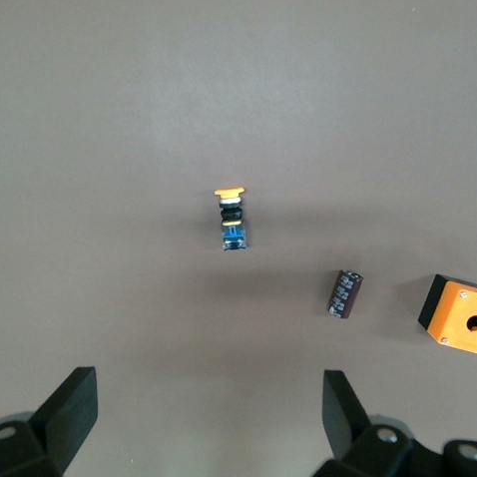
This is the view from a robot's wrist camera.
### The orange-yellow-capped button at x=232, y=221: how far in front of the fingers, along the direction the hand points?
0.340 meters

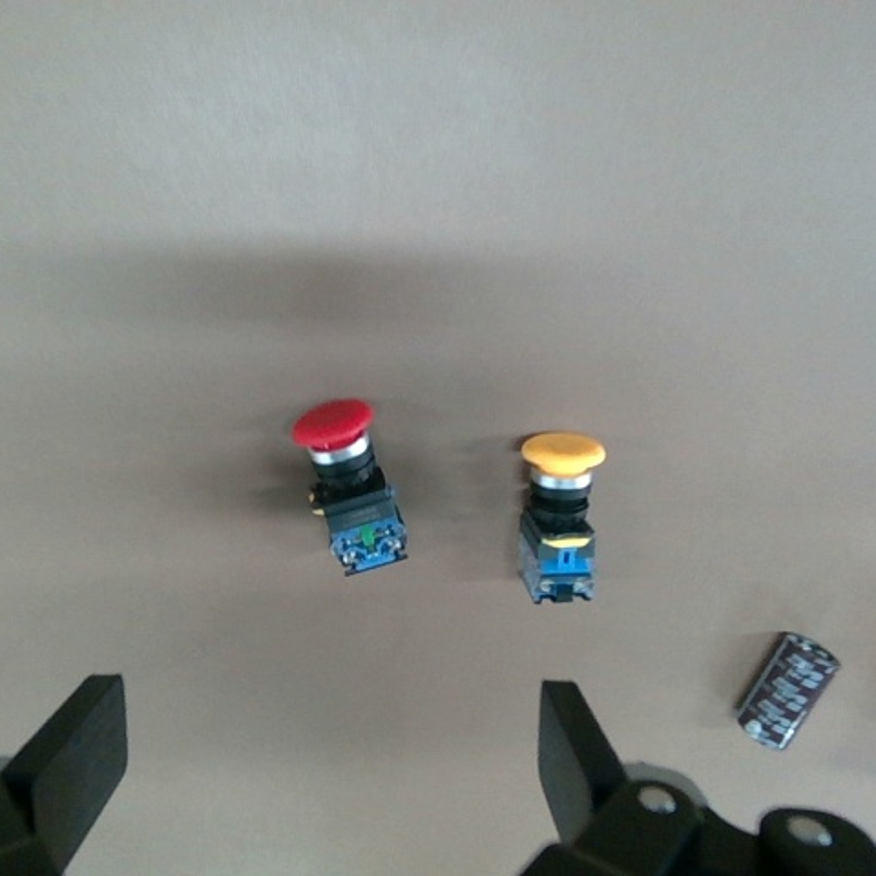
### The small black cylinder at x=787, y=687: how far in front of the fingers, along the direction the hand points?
0.219 meters

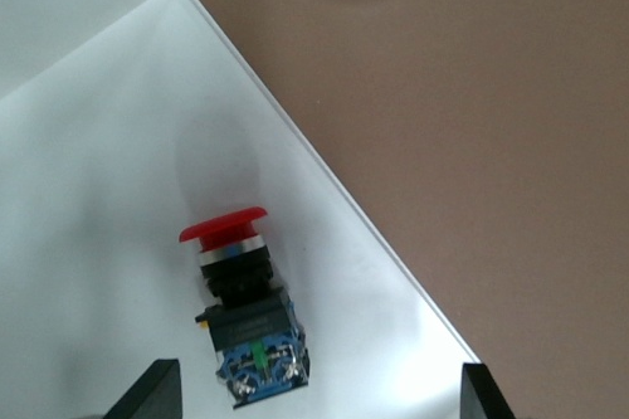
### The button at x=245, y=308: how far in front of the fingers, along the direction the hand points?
0.038 meters

